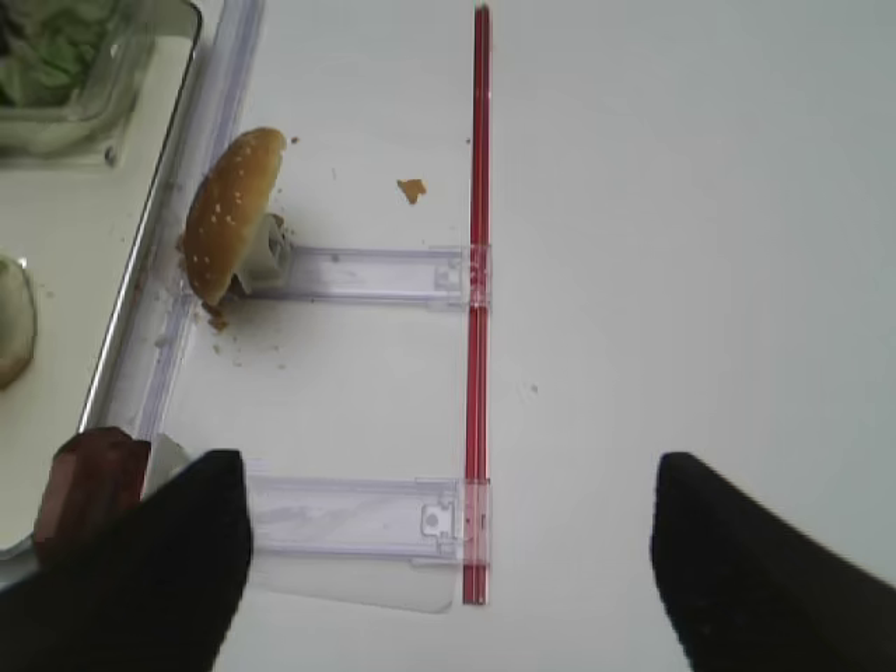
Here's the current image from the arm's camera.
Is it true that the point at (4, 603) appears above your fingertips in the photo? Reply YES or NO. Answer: NO.
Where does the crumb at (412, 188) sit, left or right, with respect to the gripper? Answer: Left.
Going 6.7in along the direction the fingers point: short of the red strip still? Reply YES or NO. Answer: YES.
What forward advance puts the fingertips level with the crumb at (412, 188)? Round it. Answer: 13in.
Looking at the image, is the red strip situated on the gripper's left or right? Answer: Right.
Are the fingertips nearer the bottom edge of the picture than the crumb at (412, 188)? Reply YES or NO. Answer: YES.
